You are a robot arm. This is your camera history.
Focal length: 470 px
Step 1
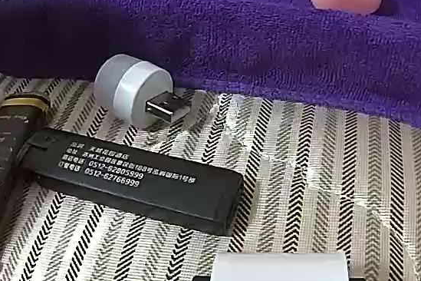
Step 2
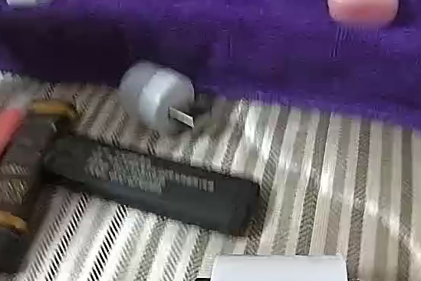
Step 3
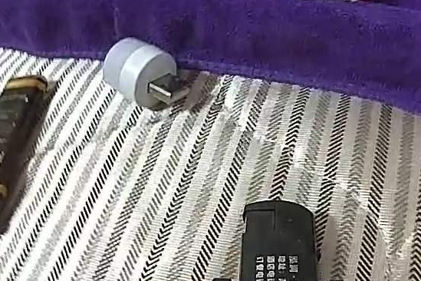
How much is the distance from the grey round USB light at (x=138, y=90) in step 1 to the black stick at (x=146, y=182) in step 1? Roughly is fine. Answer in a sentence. The grey round USB light at (x=138, y=90) in step 1 and the black stick at (x=146, y=182) in step 1 are 0.03 m apart.
